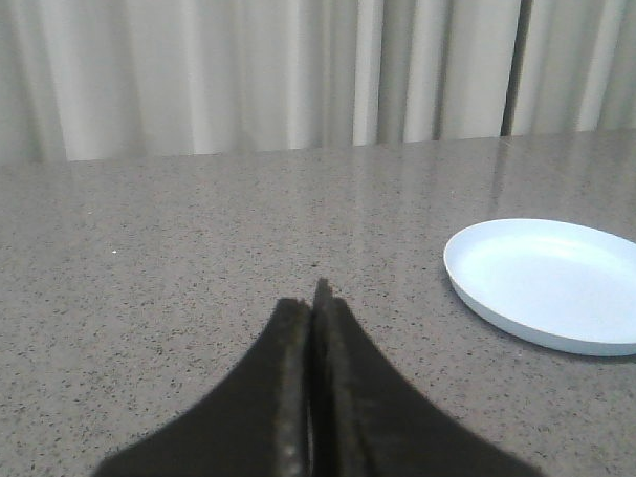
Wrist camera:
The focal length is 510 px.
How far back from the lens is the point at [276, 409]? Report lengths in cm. It's roughly 7.3 centimeters from the lens.
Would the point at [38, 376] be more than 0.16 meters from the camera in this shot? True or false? True.
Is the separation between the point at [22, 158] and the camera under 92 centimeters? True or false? True.
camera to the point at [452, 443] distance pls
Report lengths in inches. 2.6 inches.
